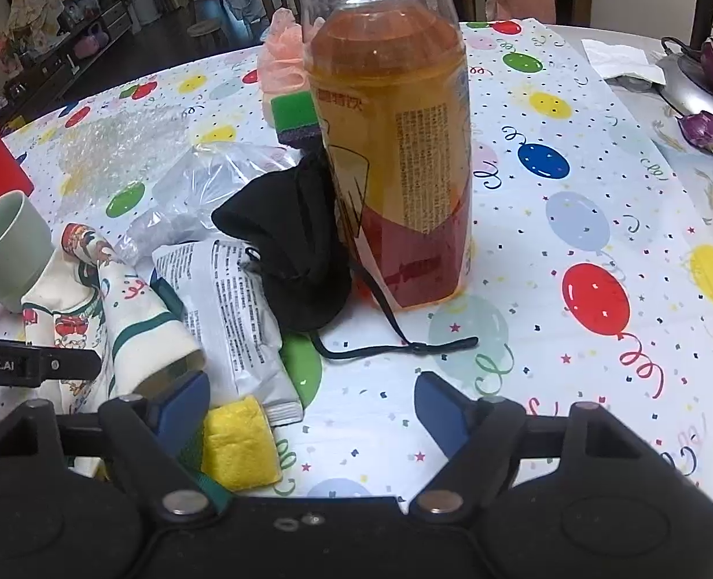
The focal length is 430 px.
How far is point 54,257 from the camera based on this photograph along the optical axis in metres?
0.261

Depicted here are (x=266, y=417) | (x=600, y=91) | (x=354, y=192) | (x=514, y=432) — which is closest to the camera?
(x=514, y=432)

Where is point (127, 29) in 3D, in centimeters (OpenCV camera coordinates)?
(-221.3, -259.7, 326.1)

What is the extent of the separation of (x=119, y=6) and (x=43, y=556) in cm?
475.3

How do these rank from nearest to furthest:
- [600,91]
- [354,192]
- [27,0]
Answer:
[354,192]
[600,91]
[27,0]

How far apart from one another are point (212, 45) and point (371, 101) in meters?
3.203

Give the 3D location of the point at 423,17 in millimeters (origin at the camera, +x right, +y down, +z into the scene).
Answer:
(25, -91, 124)

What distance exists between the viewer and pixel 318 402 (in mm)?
214

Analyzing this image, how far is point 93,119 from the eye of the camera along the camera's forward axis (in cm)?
49.4

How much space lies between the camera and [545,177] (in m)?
0.287

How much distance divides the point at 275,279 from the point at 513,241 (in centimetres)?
14.7

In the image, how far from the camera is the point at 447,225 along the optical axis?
192 millimetres

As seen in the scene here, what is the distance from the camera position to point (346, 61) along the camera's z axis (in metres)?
0.135

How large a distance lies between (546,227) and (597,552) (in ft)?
0.811

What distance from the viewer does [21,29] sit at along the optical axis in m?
2.089

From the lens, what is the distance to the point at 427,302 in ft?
0.787

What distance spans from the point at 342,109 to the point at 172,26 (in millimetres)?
4289

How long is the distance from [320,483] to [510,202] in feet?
0.697

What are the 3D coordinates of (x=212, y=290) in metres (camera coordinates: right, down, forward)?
(-0.075, 0.001, 0.218)

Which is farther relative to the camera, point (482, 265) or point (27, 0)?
point (27, 0)

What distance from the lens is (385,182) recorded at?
16.8 centimetres

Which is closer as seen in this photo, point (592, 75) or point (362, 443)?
point (362, 443)

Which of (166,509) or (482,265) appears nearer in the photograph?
(166,509)
